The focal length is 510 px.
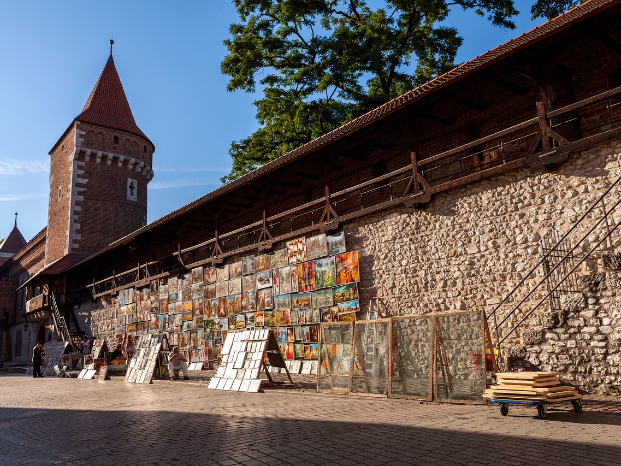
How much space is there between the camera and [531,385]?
6246 mm

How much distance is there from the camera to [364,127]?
11.3 m

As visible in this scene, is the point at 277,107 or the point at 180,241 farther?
the point at 277,107

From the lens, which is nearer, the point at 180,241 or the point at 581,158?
the point at 581,158

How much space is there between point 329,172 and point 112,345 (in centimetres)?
1491

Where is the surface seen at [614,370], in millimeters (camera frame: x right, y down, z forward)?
(4387, 1986, 7522)

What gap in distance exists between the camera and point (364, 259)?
1229 cm

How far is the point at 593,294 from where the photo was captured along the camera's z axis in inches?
308

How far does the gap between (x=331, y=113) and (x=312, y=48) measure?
9.34 feet

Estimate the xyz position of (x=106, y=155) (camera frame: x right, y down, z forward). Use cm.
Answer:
(-1342, -510, 3344)

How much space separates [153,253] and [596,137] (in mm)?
20014

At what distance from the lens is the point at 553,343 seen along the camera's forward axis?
815 cm

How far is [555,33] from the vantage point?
324 inches

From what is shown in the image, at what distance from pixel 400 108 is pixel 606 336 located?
562 centimetres

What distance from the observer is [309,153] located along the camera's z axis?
42.6 feet

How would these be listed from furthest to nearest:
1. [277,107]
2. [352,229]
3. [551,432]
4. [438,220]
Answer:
[277,107]
[352,229]
[438,220]
[551,432]

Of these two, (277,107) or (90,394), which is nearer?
(90,394)

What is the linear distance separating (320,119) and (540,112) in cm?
1386

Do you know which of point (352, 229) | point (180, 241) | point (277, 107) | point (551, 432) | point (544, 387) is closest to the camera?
point (551, 432)

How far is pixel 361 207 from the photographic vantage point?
1409 centimetres

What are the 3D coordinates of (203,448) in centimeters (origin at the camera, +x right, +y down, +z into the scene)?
(-100, 202, 479)

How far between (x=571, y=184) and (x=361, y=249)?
4.93 m

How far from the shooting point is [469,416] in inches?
250
